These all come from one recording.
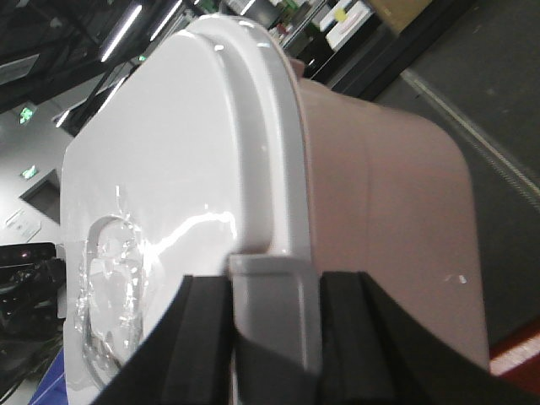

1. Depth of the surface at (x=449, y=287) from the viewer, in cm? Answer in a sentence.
I'd estimate 17.5 cm.
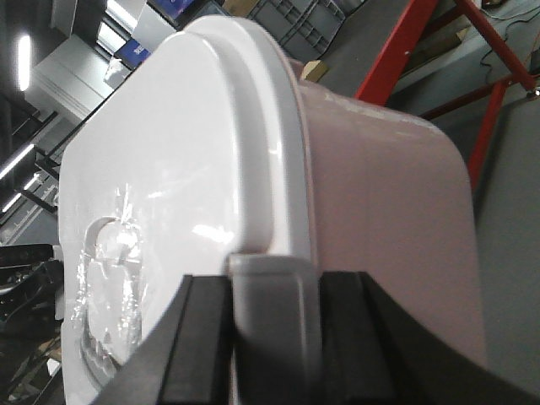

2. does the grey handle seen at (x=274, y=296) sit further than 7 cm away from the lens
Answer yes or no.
yes
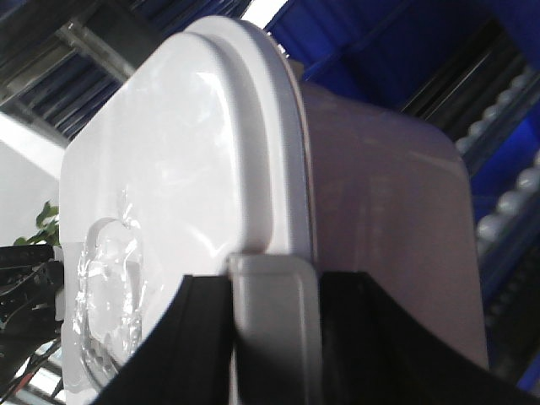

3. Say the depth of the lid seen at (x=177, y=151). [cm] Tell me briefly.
Depth: 13.9 cm.
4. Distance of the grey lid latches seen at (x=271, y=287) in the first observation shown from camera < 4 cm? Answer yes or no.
no
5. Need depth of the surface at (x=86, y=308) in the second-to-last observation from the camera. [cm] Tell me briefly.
21.8 cm.
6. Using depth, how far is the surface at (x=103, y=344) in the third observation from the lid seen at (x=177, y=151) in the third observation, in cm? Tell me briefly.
About 10.7 cm apart.
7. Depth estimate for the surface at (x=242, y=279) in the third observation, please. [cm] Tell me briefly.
9.9 cm from the camera.
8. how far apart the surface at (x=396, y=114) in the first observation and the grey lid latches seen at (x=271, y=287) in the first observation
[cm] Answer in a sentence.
They're about 11.9 cm apart.
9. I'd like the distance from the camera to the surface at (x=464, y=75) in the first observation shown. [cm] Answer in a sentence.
I'd estimate 78.5 cm.
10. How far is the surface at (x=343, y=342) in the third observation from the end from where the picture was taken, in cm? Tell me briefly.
Somewhere near 7.9 cm.
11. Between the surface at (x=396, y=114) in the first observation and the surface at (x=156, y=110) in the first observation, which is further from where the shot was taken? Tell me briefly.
the surface at (x=396, y=114) in the first observation
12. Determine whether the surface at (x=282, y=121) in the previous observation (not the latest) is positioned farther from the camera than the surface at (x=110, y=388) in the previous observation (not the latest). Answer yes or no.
yes
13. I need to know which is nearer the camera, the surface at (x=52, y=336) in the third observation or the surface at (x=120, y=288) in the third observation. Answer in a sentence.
The surface at (x=120, y=288) in the third observation sits closer.
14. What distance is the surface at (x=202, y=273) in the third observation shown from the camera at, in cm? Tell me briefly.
Somewhere near 12.7 cm.
